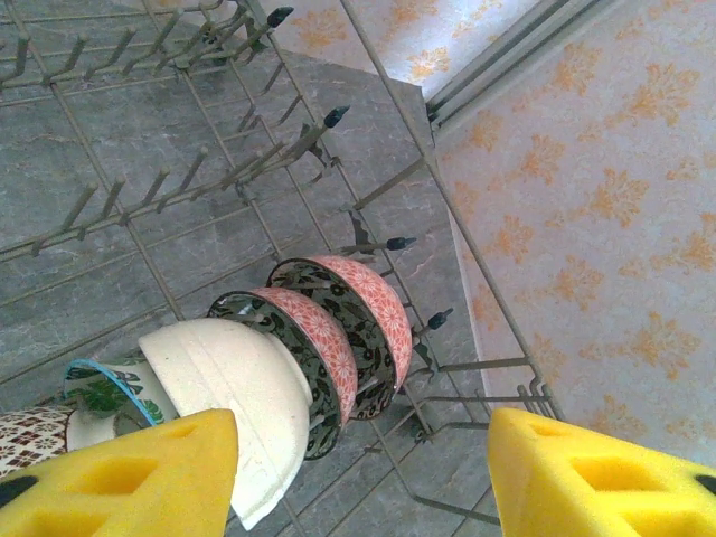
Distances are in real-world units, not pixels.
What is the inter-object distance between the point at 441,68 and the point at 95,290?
0.44m

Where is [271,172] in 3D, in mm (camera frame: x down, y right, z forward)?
(-85, -84, 402)

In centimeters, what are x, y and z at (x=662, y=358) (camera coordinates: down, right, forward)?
(8.3, 26.6, 38.4)

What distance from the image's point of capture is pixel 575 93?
0.45 metres

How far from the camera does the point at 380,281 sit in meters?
0.27

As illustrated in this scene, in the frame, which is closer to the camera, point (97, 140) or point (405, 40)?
point (97, 140)

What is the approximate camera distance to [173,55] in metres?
0.37

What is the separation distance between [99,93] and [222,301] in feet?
0.68

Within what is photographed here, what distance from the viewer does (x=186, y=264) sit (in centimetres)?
34.0

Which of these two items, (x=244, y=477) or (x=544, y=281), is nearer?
(x=244, y=477)

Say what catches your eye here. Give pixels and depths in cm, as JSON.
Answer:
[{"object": "tines", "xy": [332, 116], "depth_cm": 30.8}]

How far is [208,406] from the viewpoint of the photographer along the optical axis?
7.47 inches

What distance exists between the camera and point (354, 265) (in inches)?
10.57

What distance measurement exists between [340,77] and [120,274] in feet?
1.02

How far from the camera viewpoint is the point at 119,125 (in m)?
0.34

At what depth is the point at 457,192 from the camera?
1.927ft

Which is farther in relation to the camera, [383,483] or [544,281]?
[544,281]

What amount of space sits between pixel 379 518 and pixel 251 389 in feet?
0.77
